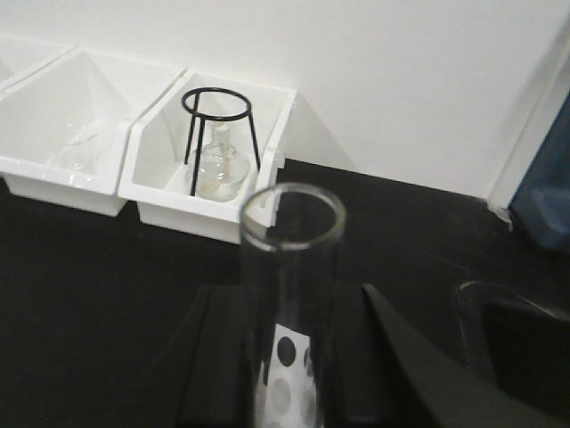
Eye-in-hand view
What depth does the camera see the white rack at? Use mm. No need to be exact. Answer in JSON.
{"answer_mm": 97}
Locate a test tube and estimate the distance from the camera (mm). Answer in JSON.
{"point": [292, 259], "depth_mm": 86}
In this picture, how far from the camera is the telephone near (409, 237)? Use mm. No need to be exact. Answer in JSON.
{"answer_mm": null}
Is the spot at (73, 246) nearer to the camera than the spot at (242, 305), or the other way round? Answer in JSON.
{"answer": "spot at (242, 305)"}
need distance the spot at (175, 273) to the spot at (160, 131)
Use mm. No need to be exact. Answer in JSON.
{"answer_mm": 174}
